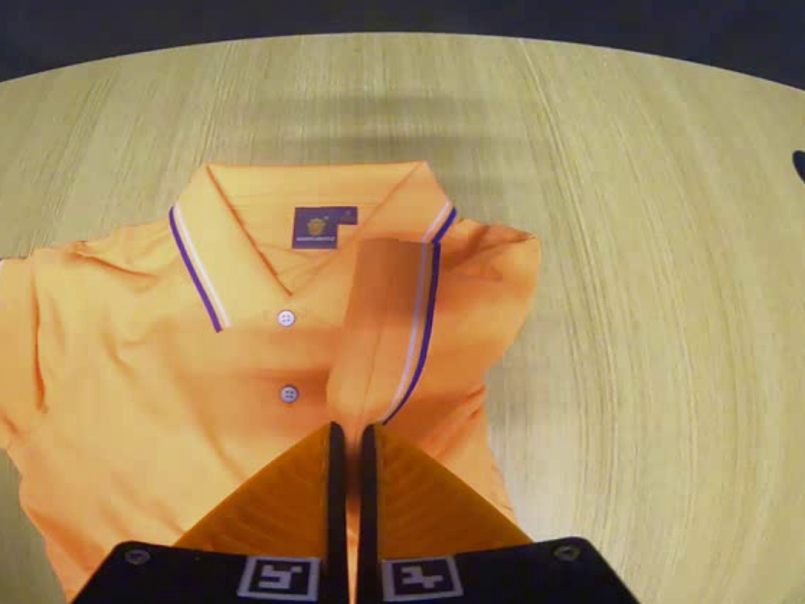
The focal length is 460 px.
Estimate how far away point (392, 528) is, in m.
0.09
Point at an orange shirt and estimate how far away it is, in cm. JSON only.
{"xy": [313, 303], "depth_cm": 26.2}
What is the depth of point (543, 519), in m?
0.20
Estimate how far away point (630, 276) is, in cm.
26.6
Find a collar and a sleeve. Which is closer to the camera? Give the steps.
Collar: pixel (415, 216), depth ≈ 28.6 cm
Sleeve: pixel (5, 397), depth ≈ 23.4 cm
Compare the depths: 23.4 < 28.6
Answer: sleeve
